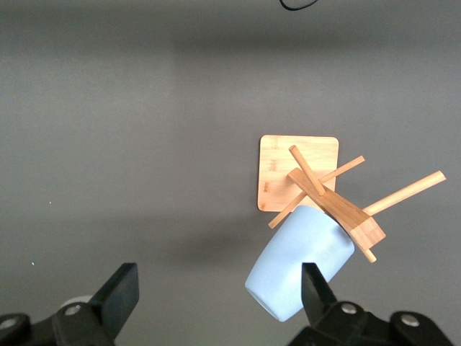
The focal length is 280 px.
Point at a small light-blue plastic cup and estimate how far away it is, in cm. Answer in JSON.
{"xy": [310, 237], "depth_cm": 28.0}
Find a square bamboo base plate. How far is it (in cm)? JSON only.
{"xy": [277, 191], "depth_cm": 59.0}
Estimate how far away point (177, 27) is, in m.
0.551
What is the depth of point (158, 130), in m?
0.583
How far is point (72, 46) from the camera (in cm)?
55.8
